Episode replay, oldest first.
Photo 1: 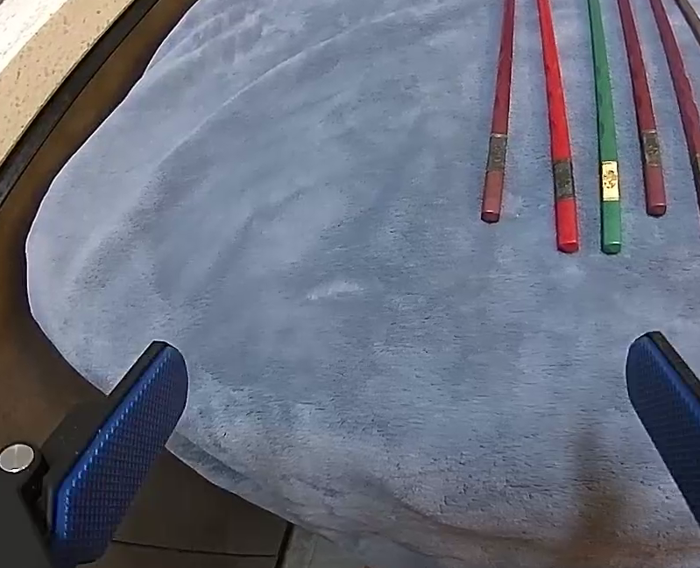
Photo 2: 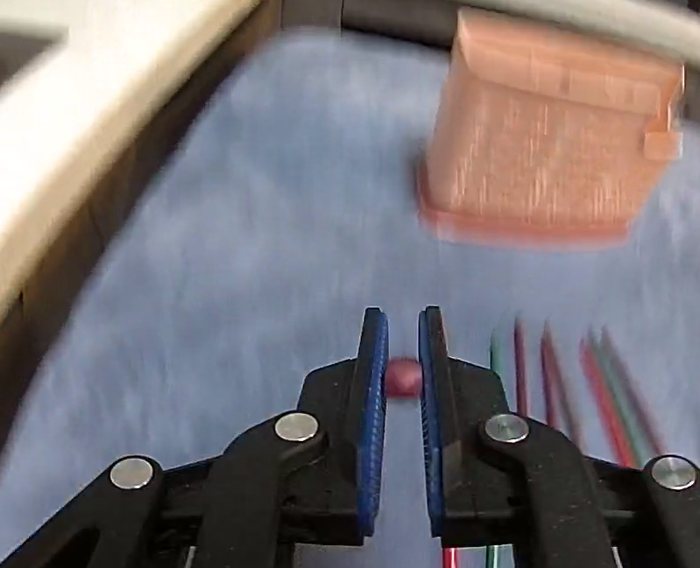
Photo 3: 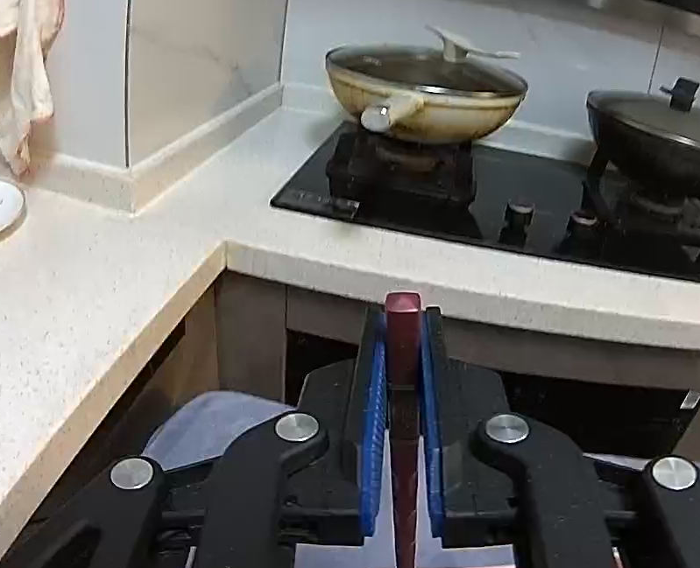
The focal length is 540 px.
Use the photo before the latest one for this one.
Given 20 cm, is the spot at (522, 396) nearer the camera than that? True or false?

false

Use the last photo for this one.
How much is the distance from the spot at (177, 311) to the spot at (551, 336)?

Somewhere around 42.8 cm.

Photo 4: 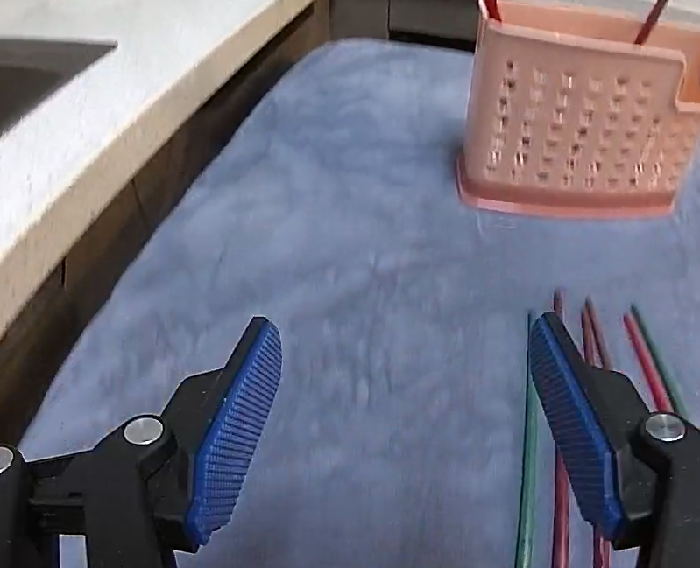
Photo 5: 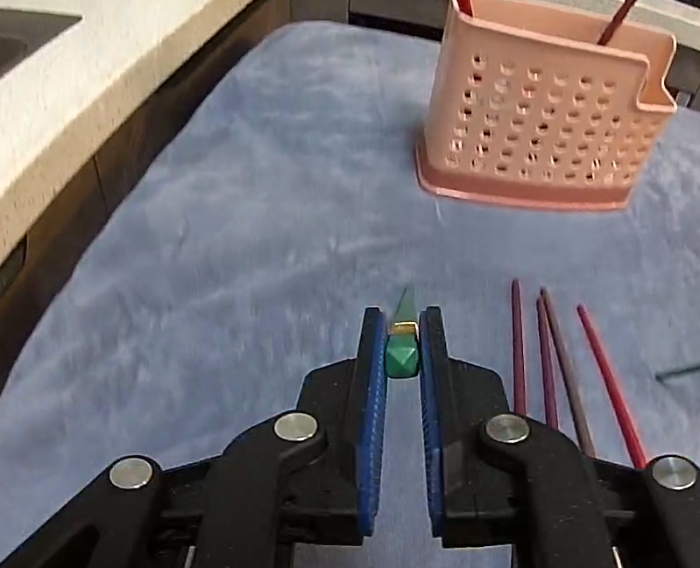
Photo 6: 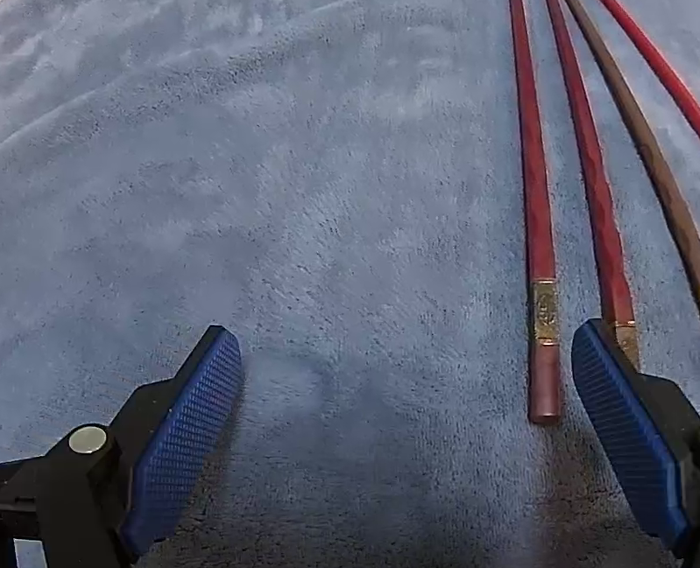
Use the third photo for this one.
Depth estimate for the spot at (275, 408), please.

I'd say 49.8 cm.

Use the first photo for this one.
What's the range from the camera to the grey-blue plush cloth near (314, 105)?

The camera is 25.0 cm from the grey-blue plush cloth near (314, 105).

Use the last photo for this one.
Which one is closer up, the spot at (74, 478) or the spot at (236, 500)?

The closer one is the spot at (74, 478).

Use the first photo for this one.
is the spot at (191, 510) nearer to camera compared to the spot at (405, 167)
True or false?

false

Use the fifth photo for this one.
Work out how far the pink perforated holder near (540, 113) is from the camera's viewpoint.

33.9 cm from the camera.

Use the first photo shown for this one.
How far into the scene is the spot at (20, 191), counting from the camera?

The camera is 28.6 cm from the spot at (20, 191).

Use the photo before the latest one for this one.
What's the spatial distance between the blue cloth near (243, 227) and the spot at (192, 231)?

Best guess: 3.6 cm.

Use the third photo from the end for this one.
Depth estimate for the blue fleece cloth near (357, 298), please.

Approximately 33.7 cm.

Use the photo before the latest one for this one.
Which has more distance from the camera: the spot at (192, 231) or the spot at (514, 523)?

I think the spot at (192, 231).

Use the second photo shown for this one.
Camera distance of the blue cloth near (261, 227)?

Approximately 38.4 cm.

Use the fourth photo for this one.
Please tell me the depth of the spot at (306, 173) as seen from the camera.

Roughly 41.8 cm.

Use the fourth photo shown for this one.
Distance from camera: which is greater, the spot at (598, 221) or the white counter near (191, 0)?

The white counter near (191, 0) sits farther back.

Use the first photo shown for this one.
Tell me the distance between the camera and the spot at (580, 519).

About 15.0 cm from the camera.

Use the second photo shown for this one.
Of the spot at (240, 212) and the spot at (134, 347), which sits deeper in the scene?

The spot at (240, 212) is farther.

